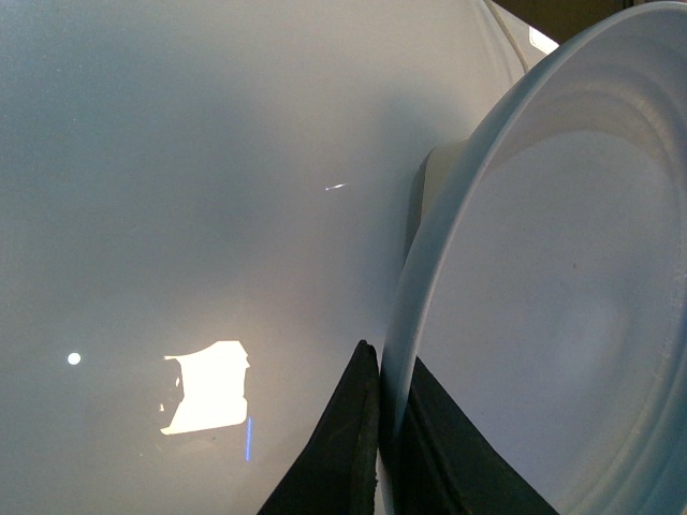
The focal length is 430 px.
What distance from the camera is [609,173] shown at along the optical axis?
149 mm

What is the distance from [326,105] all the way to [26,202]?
0.26 metres

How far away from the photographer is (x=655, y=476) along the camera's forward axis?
0.18 meters

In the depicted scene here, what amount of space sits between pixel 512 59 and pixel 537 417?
48.9 centimetres

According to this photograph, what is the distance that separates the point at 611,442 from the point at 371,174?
31.5 cm

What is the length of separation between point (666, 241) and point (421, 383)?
15.5cm

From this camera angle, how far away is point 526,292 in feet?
0.46

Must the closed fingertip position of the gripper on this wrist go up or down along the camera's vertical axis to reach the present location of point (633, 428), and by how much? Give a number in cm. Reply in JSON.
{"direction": "down", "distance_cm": 5.2}

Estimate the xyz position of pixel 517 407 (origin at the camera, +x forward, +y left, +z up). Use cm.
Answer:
(14.8, -6.1, -5.0)

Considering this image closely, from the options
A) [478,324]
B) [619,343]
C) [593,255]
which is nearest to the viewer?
[478,324]

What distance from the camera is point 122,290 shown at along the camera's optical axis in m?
0.32

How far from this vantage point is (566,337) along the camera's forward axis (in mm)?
157

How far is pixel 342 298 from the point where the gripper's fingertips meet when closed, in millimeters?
313

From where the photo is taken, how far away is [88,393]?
301 millimetres

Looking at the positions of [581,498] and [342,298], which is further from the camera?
[342,298]

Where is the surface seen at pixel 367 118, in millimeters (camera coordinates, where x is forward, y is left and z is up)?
(434, -25, 147)

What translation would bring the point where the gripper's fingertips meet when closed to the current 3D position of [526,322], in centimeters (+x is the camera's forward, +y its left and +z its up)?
(4.0, -5.2, 0.2)

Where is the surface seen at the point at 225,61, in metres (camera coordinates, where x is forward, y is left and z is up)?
(0.365, 0.100, 0.173)

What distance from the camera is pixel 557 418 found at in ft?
0.54

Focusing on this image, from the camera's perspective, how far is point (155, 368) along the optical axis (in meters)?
0.33

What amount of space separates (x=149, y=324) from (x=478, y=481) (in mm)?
312

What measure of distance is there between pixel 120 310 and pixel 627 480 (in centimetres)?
32.0

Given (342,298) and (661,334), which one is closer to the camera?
(661,334)

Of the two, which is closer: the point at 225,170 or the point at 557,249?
the point at 557,249

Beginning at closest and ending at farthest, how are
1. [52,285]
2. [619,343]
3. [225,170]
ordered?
[619,343]
[52,285]
[225,170]

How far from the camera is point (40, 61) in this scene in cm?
29.0

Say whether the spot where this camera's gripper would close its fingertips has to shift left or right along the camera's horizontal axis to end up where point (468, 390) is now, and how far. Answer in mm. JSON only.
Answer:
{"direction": "right", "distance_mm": 30}
